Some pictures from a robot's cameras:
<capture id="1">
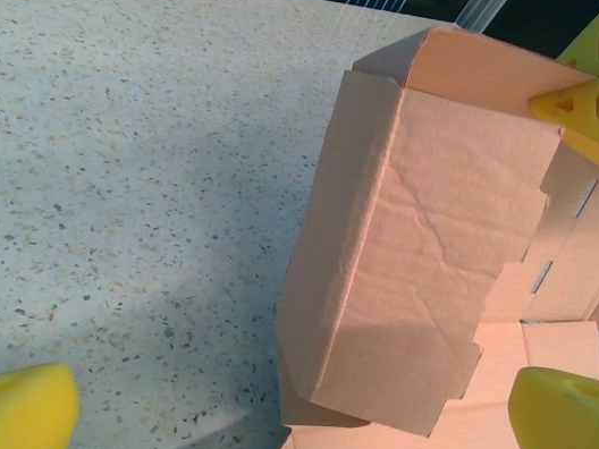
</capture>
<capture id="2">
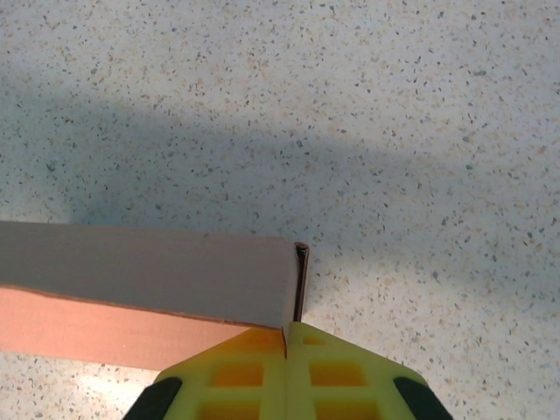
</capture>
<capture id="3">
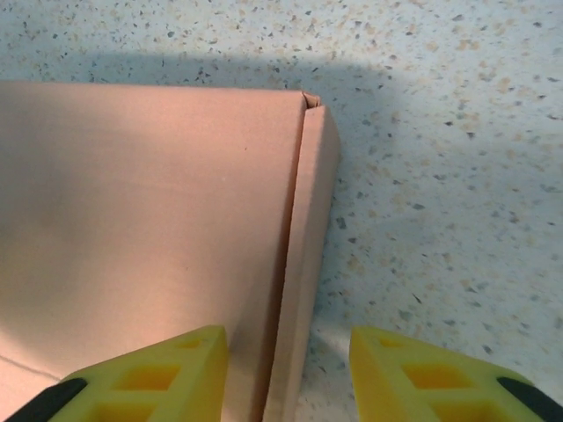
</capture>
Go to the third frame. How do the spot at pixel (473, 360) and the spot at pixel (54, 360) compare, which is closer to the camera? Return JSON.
{"answer": "spot at pixel (473, 360)"}
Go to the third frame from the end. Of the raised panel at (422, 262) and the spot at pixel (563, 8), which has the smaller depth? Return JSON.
{"answer": "raised panel at (422, 262)"}
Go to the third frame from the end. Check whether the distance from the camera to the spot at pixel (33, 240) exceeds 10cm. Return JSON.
{"answer": true}
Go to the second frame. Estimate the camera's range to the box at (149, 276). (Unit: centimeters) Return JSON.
{"answer_cm": 9.4}
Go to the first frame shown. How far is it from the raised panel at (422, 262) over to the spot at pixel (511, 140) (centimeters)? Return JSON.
{"answer_cm": 3.9}
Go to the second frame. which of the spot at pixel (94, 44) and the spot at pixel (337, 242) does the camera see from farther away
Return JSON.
{"answer": "spot at pixel (94, 44)"}
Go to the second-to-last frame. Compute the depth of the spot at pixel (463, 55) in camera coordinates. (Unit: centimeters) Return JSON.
{"answer_cm": 21.4}
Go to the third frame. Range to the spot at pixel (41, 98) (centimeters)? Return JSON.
{"answer_cm": 12.7}
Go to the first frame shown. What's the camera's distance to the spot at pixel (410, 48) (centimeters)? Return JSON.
{"answer_cm": 11.8}
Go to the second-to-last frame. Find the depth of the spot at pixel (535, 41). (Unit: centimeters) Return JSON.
{"answer_cm": 21.1}
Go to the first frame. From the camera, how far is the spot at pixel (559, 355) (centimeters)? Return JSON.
{"answer_cm": 24.3}
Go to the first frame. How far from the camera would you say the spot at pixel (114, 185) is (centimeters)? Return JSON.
{"answer_cm": 23.6}
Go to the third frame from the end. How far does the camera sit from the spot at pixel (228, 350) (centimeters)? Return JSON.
{"answer_cm": 20.4}
